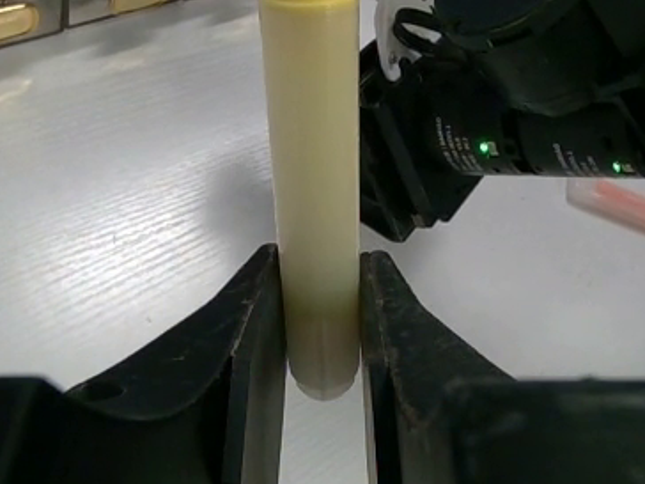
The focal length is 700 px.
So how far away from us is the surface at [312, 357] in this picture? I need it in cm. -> 12.5
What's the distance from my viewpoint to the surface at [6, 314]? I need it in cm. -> 34.6
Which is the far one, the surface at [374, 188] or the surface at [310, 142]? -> surface at [374, 188]
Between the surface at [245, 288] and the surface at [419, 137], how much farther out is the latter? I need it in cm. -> 21.4
